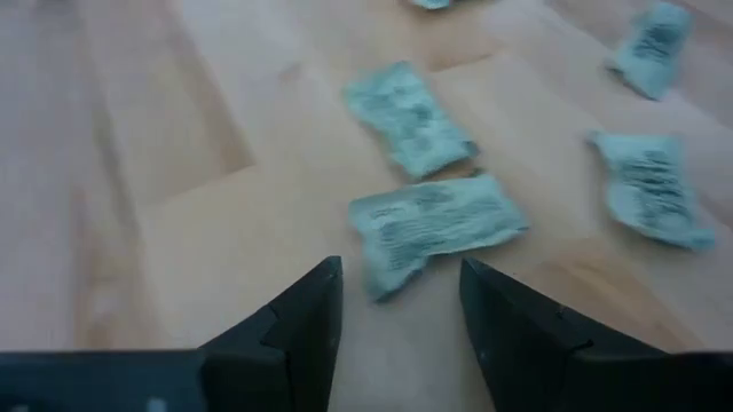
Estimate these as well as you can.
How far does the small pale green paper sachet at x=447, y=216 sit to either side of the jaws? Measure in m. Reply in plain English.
The left/right gap between the gripper fingers and the small pale green paper sachet at x=447, y=216 measures 0.014 m to the right.
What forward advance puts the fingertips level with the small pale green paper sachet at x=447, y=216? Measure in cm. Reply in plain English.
The gripper's remaining advance to be level with the small pale green paper sachet at x=447, y=216 is 1.3 cm.
